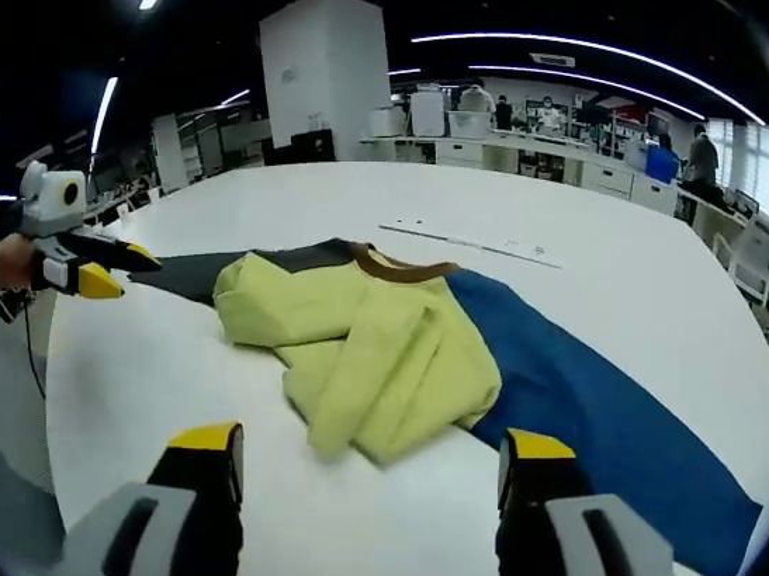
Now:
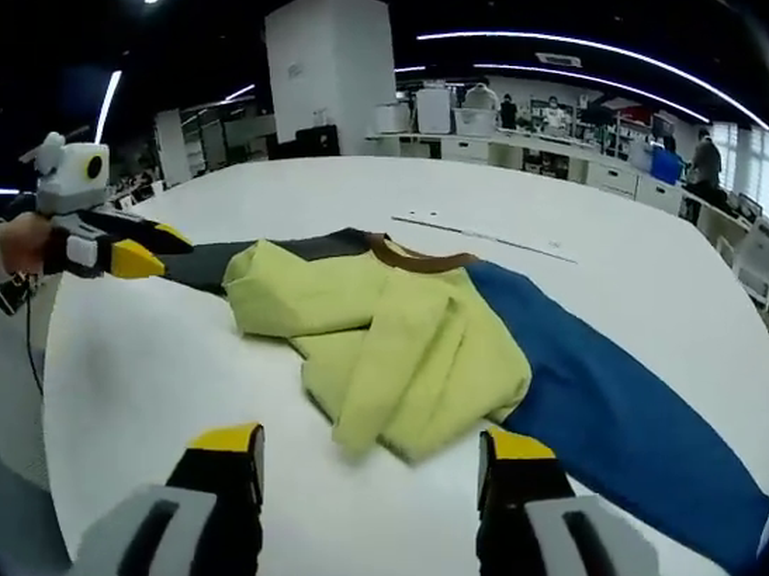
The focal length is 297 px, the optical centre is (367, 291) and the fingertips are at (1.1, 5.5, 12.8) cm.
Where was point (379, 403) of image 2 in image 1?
[352, 409]
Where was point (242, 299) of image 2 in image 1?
[230, 313]
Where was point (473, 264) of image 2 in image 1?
[453, 273]
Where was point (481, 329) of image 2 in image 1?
[457, 338]
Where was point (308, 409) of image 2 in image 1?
[289, 415]
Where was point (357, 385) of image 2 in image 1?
[332, 392]
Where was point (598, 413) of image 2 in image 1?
[569, 419]
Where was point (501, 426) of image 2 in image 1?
[469, 432]
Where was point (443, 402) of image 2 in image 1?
[413, 409]
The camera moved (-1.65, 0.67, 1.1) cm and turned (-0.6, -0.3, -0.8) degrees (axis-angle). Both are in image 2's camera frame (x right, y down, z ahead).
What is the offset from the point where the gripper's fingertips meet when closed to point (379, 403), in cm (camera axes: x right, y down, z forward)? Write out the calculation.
Same point in image 1: (352, 409)
Lens distortion: too large to triangulate
Depth ≈ 15.9 cm
Right of the camera ≈ 0.7 cm
Down from the camera ≈ 6.3 cm
Offset = (right, down, depth) - fingertips = (0.7, 6.3, 15.9) - (1.1, 5.5, 12.8) = (-0.4, 0.8, 3.1) cm
Would closing now pinch that exact spot? no
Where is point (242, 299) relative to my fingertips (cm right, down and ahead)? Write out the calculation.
Same point in image 1: (230, 313)
Lens distortion: too large to triangulate
Depth ≈ 24.3 cm
Right of the camera ≈ -10.9 cm
Down from the camera ≈ 0.8 cm
Offset = (right, down, depth) - fingertips = (-10.9, 0.8, 24.3) - (1.1, 5.5, 12.8) = (-12.0, -4.7, 11.5) cm
Would closing now pinch that exact spot? no
